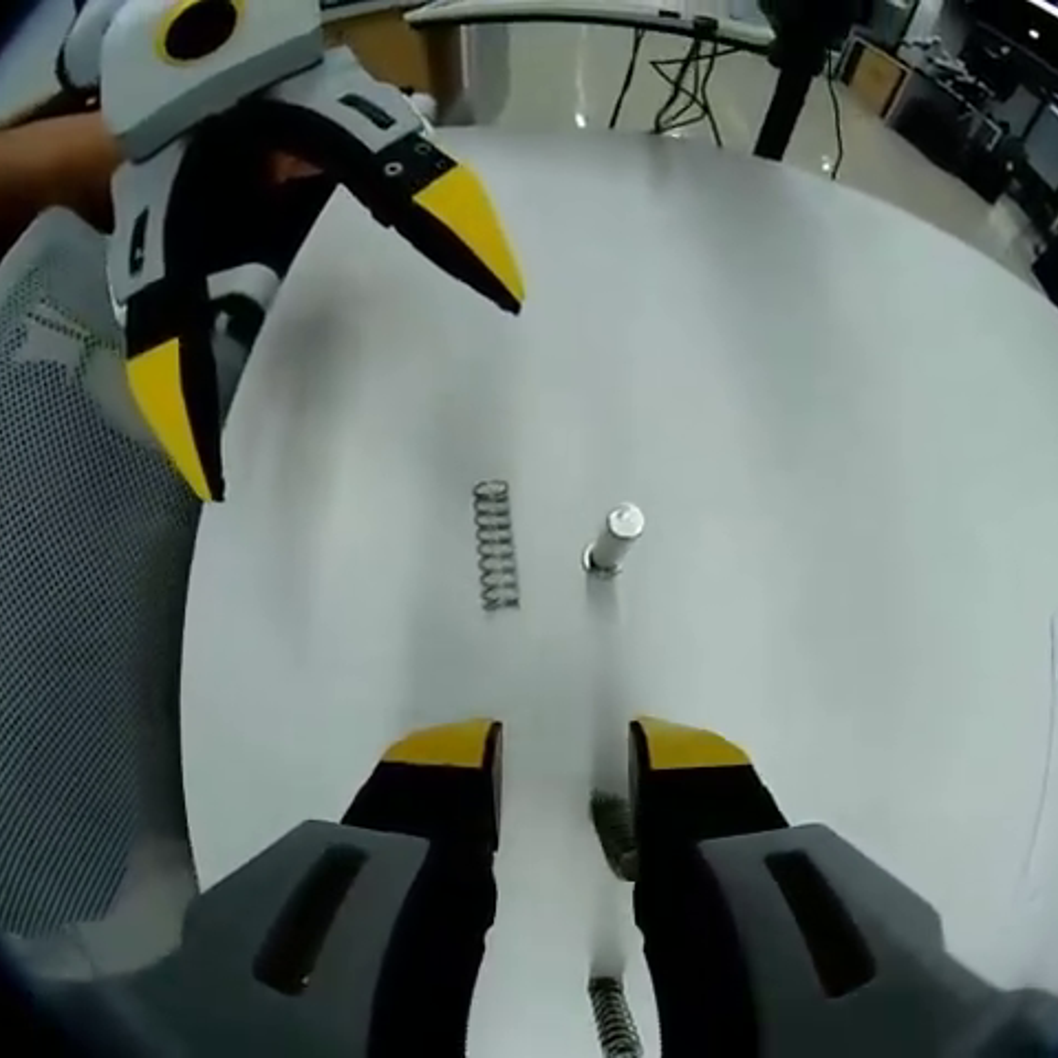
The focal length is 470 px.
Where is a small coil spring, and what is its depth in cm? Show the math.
Location: (499, 583)
Edge pixels: (488, 480), (501, 607)
Size in pixels = sqrt((501 - 488)^2 + (607 - 480)^2) = 128 px
Real size: about 5.5 cm
Depth = focal length * real size / size in pixels = 470 * 5.5 / 128 = 20.2 cm
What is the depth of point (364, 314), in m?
0.23
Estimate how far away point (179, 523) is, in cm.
21.6
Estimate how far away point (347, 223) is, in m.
0.27
